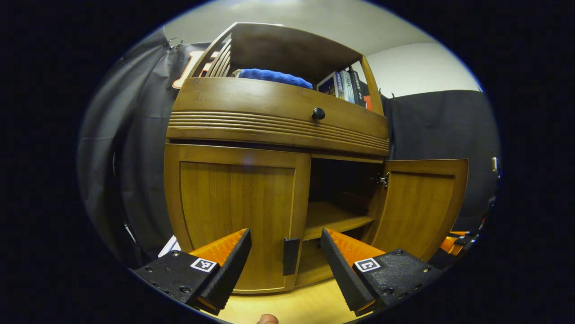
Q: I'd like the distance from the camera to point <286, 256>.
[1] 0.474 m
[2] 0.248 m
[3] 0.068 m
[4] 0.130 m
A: 2
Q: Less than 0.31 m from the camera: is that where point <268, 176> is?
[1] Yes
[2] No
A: 1
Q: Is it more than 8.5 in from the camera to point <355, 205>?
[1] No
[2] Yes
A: 2
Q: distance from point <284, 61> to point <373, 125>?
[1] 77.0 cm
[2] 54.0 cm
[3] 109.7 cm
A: 2
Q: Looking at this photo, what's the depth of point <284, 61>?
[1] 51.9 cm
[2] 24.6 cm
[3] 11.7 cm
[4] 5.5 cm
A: 1
